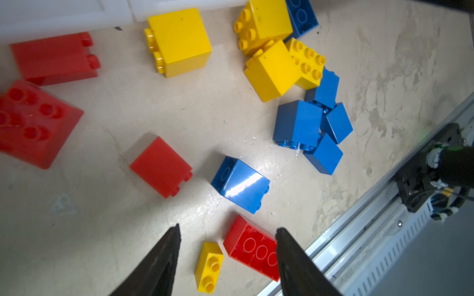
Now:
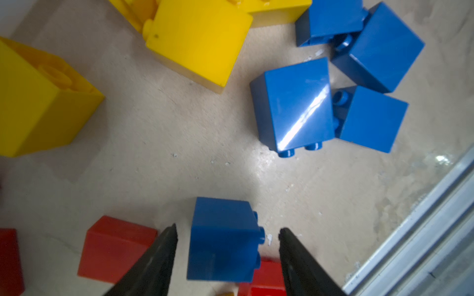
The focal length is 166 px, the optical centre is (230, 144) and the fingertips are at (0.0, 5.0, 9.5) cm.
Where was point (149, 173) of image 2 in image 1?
[205, 124]
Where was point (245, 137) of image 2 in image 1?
[266, 133]
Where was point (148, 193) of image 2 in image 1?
[197, 137]
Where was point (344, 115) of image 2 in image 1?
[318, 144]
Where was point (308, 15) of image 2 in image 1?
[315, 90]
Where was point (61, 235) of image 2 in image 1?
[117, 135]
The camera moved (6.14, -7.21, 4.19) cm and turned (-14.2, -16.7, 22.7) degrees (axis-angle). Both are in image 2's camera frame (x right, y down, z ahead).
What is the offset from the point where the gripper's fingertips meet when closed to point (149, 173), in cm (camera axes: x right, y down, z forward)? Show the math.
In image 1: (205, 124)
Lens distortion: small
Without the rotation = (205, 124) rotated by (14.2, 16.7, -22.7) degrees = (238, 84)
Disparity in x = 238 - 149 = 89 px
Pixels from centre = 238 - 230 = 8 px
Depth = (focal length * move right - pixels from centre * move ahead) / disparity = (166 * 6.14 - 8 * 4.19) / 89 = (1019.24 - 33.52) / 89 = 985.72 / 89 = 11.1 cm
Right of the camera = (x - centre x) * depth / focal length = (149 - 230) * 11.1 / 166 = -5.4 cm
Down from the camera = (y - centre y) * depth / focal length = (173 - 144) * 11.1 / 166 = 1.9 cm
From the fingertips = (right, down, depth) - fingertips = (-5.4, 1.9, 11.1) - (0.0, 5.0, 9.5) = (-5.4, -3.1, 1.6) cm
Is that point where the fingertips would close? no
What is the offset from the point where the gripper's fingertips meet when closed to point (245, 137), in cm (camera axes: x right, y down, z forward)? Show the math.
In image 1: (266, 133)
Lens distortion: small
Without the rotation = (266, 133) rotated by (14.2, 16.7, -22.7) degrees = (307, 61)
Disparity in y = 61 - 137 = -76 px
Pixels from centre = 61 - 144 = -83 px
Depth = (focal length * move down - pixels from centre * move ahead) / disparity = (166 * (-7.21) - (-83) * 4.19) / (-76) = (-1196.86 - (-347.77)) / (-76) = -849.09 / (-76) = 11.2 cm
Right of the camera = (x - centre x) * depth / focal length = (245 - 230) * 11.2 / 166 = 1.0 cm
Down from the camera = (y - centre y) * depth / focal length = (137 - 144) * 11.2 / 166 = -0.5 cm
From the fingertips = (right, down, depth) - fingertips = (1.0, -0.5, 11.2) - (0.0, 5.0, 9.5) = (1.0, -5.5, 1.7) cm
Is that point where the fingertips would close? no
